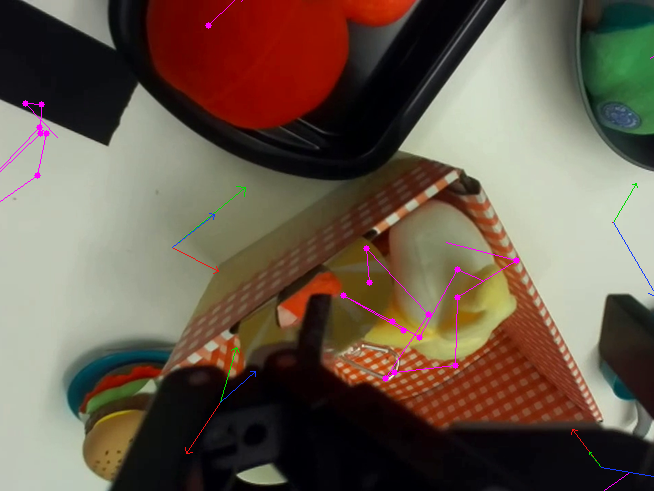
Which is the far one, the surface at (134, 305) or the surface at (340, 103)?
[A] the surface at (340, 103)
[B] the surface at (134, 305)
B
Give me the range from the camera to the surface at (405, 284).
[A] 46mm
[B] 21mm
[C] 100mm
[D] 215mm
D
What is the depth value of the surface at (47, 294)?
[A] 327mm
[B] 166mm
A
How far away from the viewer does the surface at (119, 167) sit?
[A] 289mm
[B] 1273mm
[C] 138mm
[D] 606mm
A
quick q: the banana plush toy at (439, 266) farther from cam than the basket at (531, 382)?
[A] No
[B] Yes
A
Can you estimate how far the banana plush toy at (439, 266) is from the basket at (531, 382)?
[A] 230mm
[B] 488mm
A
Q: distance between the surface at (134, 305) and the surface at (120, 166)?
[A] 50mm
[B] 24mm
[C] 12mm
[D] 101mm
D
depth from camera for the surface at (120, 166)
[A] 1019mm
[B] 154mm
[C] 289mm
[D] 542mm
C
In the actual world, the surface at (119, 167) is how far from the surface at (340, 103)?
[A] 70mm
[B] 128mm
B
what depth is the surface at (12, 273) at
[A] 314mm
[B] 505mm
A
